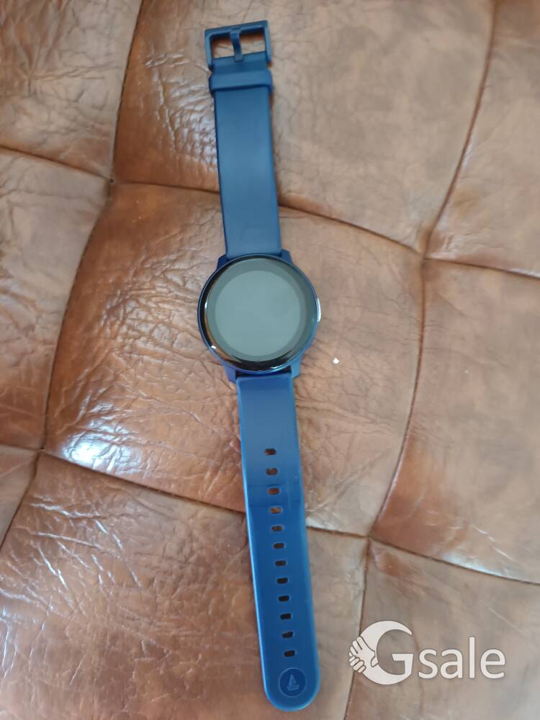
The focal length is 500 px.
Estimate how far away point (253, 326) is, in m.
0.186
